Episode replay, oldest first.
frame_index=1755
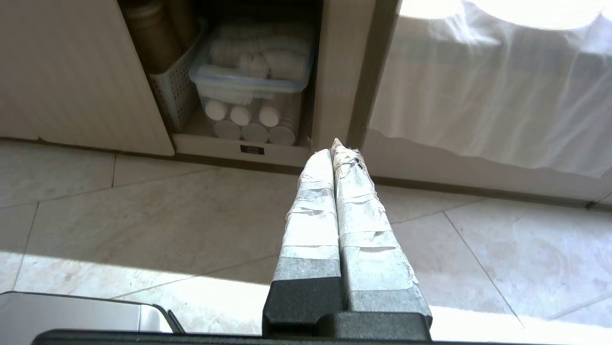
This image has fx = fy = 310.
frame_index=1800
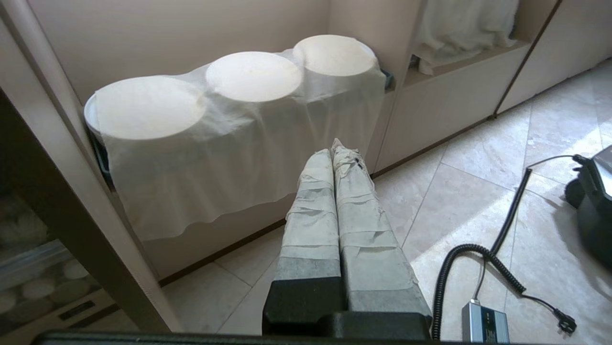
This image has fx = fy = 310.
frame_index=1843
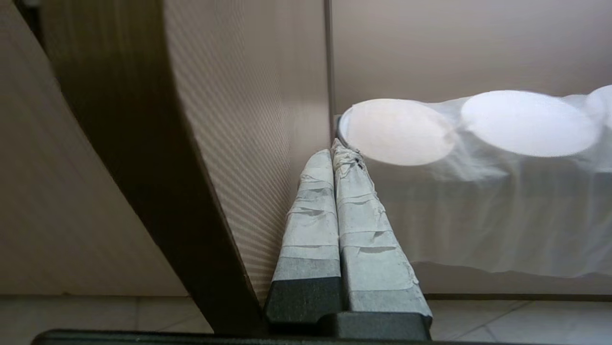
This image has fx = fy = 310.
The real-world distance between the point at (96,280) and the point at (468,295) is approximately 105.7 cm.
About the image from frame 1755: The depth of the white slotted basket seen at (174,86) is 85.7 cm.
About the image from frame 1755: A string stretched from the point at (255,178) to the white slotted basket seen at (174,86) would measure 34.5 cm.
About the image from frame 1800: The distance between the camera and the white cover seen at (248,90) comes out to 75.0 cm.
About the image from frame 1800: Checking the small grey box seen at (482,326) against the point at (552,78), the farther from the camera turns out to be the point at (552,78).
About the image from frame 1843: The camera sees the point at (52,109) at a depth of 50.7 cm.
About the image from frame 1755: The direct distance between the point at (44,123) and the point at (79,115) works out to 14.1 cm.
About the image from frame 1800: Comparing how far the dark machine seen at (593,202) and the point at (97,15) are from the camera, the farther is the dark machine seen at (593,202).
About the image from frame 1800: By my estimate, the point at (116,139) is 59.7 cm from the camera.
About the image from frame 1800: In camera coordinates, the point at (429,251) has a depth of 103.8 cm.
